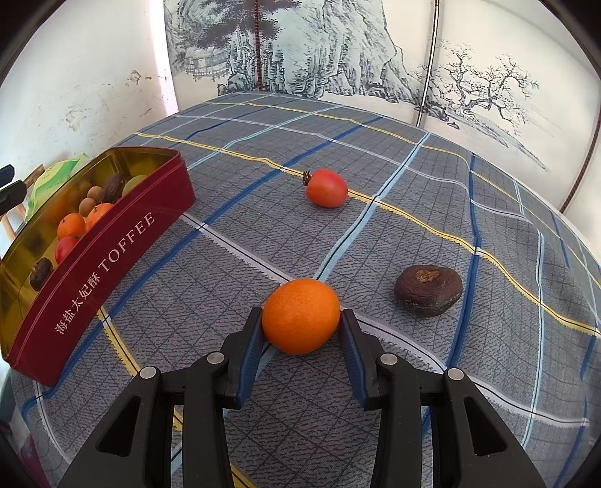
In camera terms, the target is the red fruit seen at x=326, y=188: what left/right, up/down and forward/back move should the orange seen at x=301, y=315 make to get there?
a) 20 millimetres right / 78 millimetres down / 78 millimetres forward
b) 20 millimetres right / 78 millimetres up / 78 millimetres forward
b)

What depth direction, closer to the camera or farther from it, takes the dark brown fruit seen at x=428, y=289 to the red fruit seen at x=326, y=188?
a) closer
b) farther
b)

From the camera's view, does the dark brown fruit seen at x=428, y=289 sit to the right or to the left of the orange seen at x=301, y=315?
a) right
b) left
a)

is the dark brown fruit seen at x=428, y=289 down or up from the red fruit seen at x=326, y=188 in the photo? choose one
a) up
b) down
b)

